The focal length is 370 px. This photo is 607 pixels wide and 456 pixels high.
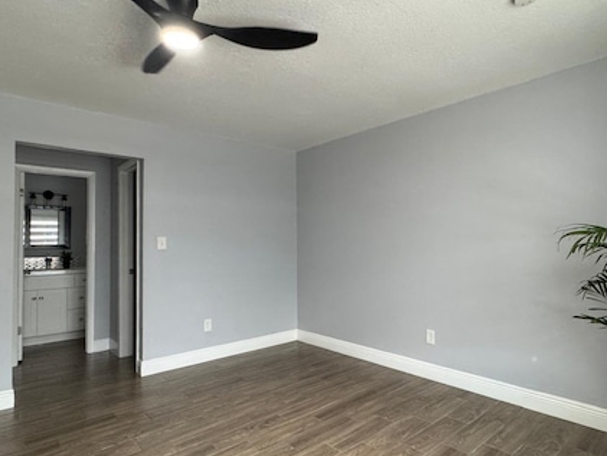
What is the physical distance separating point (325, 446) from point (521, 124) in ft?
8.75

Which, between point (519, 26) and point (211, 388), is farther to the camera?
point (211, 388)

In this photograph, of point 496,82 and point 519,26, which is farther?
point 496,82

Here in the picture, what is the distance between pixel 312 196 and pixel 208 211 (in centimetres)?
124

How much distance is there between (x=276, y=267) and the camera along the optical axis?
15.4 ft

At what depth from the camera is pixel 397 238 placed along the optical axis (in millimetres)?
3612

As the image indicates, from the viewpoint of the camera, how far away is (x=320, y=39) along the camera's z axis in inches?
85.4

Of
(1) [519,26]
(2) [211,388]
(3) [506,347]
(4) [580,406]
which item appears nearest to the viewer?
(1) [519,26]

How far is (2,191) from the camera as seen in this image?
317 centimetres

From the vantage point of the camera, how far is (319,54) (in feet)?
7.68

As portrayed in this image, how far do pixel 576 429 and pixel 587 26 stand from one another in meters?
2.50

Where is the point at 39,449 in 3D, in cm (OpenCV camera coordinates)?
(-160, 137, 248)

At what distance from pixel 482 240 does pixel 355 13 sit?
77.4 inches

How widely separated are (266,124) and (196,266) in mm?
1651

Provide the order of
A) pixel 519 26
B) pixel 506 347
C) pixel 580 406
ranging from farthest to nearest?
pixel 506 347 → pixel 580 406 → pixel 519 26

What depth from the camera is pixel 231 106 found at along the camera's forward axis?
10.9 ft

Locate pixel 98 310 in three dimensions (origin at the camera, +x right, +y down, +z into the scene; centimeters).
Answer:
(-239, 100, 474)

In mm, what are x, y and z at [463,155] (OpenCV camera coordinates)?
(1392, -625, 3053)

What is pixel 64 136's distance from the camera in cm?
343

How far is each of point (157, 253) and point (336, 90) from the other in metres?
2.35

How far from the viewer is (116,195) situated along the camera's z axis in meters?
4.68

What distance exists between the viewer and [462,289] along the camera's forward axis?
3.03m

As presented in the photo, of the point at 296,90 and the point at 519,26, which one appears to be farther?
the point at 296,90
